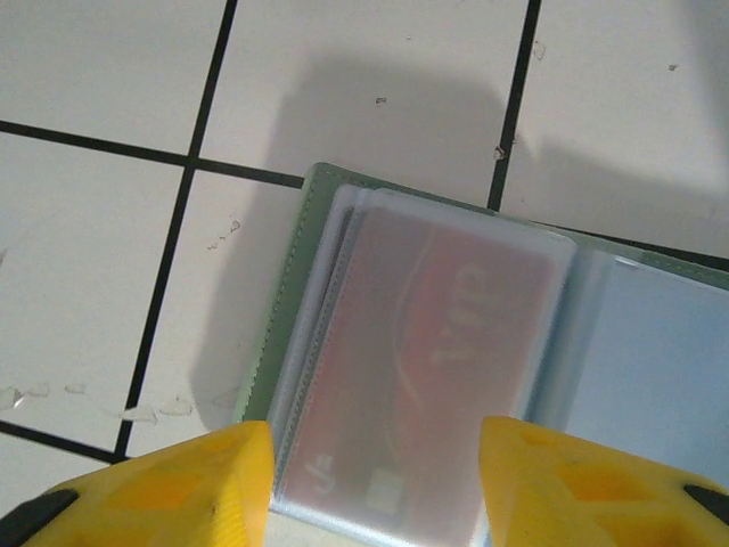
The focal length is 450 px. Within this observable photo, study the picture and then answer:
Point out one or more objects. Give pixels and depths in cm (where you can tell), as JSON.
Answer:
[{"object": "clear sleeve", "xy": [342, 251]}, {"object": "card", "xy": [444, 353], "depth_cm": 12.6}, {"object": "holder", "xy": [294, 285], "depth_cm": 14.3}]

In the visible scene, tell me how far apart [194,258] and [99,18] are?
95mm

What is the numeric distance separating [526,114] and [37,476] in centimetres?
19.7

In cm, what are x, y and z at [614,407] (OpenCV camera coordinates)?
(7.2, 3.7, 12.9)

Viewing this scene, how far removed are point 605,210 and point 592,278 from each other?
0.069ft

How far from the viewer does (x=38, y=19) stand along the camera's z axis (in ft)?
0.53

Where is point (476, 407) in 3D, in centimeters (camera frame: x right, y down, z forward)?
(3.1, 3.6, 12.4)

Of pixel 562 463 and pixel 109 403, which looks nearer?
pixel 562 463

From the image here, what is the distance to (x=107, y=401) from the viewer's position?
146 millimetres

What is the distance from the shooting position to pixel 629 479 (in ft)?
0.22

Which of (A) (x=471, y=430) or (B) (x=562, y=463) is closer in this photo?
(B) (x=562, y=463)

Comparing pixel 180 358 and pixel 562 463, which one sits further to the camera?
pixel 180 358

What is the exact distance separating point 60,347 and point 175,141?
7.9 cm

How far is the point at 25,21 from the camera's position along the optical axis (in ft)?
0.53

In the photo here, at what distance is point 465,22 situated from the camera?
14.4 centimetres

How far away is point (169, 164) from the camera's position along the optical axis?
0.15m

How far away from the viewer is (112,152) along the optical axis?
154 mm

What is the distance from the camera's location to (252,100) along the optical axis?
0.15 meters
